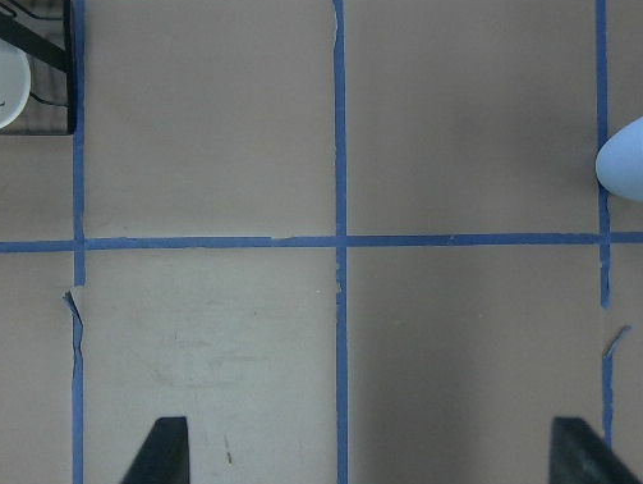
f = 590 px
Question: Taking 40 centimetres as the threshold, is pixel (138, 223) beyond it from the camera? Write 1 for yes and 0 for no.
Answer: 1

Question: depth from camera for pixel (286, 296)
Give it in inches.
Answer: 21.5 inches

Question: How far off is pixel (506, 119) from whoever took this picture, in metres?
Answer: 0.541 metres

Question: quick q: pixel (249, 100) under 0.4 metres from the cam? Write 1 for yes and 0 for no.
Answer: 0

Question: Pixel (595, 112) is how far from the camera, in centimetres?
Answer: 54.1 centimetres

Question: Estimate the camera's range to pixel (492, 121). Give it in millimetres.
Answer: 541 millimetres

